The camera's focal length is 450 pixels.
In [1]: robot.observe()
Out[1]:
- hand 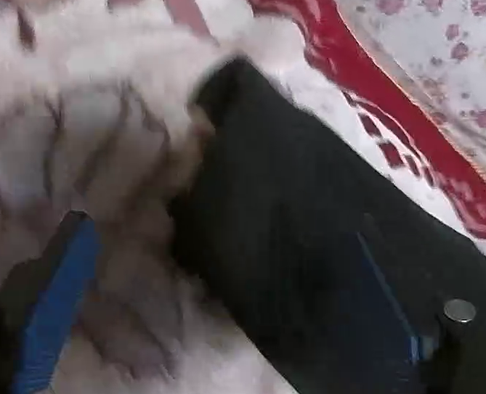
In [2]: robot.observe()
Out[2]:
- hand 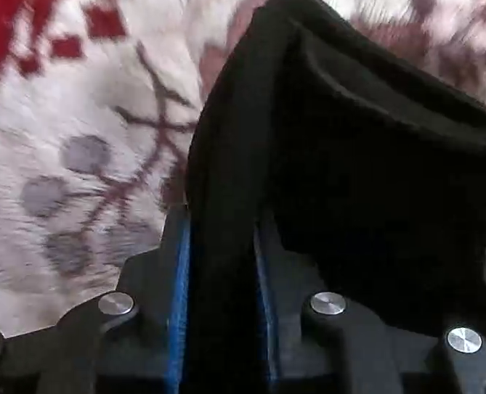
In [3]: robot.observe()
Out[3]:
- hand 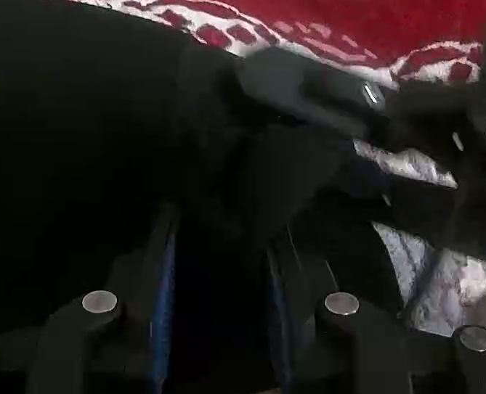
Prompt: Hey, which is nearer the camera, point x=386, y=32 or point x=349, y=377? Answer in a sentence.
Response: Point x=349, y=377 is closer to the camera.

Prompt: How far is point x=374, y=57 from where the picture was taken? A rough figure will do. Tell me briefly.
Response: 421 millimeters.

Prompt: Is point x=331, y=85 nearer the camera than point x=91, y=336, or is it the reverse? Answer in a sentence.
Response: It's point x=91, y=336.

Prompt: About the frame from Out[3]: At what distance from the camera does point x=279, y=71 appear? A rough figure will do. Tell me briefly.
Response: Estimated at 122 millimeters.

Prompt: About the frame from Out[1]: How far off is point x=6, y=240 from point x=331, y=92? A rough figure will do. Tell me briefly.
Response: Estimated: 257 millimeters.

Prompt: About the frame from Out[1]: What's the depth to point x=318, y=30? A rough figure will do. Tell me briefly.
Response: Depth: 366 millimeters.

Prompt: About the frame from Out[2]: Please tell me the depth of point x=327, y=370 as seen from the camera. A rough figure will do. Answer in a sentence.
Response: I'd estimate 76 millimeters.

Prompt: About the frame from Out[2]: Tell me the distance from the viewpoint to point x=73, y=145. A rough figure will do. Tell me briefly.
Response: Looks like 221 millimeters.

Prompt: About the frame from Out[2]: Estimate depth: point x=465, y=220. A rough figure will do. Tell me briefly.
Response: Roughly 116 millimeters from the viewpoint.

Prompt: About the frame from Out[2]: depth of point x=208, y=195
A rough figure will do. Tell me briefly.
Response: Estimated at 112 millimeters.

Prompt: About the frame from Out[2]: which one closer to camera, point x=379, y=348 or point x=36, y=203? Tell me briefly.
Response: Point x=379, y=348, I think.

